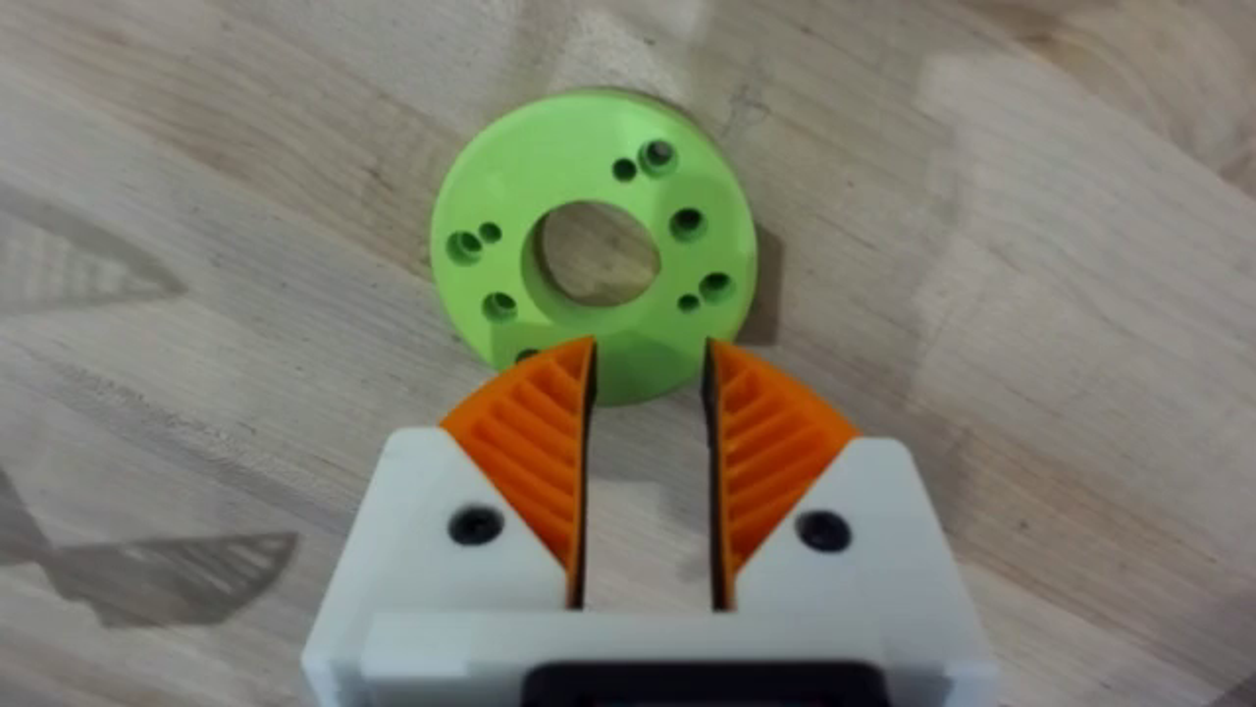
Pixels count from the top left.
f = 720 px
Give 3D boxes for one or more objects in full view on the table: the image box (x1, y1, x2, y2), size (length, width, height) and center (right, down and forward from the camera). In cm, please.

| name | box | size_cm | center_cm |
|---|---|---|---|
| green plastic ring | [432, 90, 758, 405] | [8.7, 8.3, 2.0] | [-0.8, -3.1, 20.1] |

